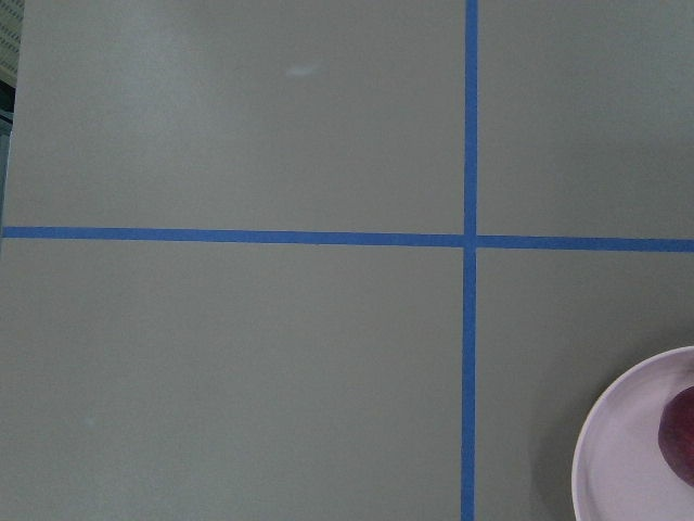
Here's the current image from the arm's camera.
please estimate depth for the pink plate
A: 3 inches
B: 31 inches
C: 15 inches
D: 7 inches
C: 15 inches
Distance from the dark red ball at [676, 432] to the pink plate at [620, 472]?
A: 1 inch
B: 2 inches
B: 2 inches
